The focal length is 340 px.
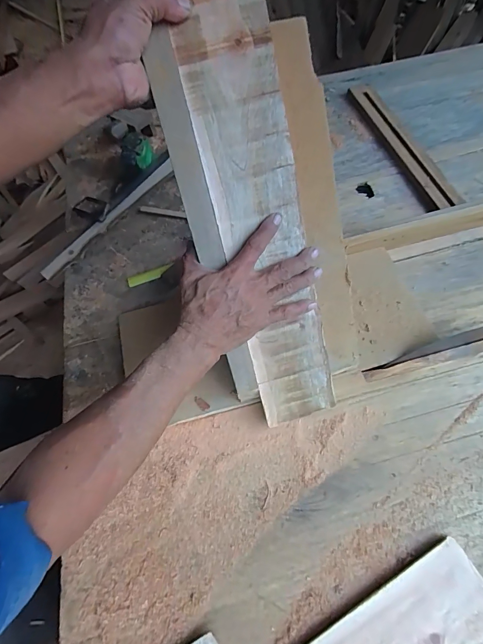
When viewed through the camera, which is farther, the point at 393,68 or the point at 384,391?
the point at 393,68

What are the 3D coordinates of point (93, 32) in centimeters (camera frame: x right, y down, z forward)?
(-12.6, -24.7, 29.2)

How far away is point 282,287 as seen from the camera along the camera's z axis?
0.395 m

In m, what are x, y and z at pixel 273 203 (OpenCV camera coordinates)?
(0.036, -0.135, 0.387)

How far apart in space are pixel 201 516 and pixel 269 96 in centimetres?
50.0

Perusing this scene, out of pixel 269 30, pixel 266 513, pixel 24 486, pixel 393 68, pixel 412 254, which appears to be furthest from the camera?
pixel 393 68

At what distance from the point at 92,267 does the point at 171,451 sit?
0.380m

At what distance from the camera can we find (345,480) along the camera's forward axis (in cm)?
45.2

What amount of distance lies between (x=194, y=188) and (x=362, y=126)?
61.2cm

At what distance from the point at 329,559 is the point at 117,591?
0.836ft

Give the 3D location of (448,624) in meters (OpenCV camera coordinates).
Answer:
(0.223, 0.325, 0.366)

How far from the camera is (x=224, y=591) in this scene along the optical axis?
405 mm

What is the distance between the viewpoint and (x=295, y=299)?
42.2 cm

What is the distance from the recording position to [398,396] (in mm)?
498

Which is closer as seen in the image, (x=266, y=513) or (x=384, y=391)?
(x=266, y=513)

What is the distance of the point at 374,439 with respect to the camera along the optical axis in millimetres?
473

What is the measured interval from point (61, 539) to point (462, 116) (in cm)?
102.5

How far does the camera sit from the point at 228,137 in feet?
1.189

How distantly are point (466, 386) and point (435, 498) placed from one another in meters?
0.168

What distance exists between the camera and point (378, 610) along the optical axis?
0.377 meters

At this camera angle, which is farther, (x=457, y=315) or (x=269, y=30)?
(x=457, y=315)

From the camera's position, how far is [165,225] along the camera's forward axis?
696 millimetres

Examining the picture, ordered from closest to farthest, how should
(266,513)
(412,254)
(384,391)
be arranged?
(266,513), (384,391), (412,254)
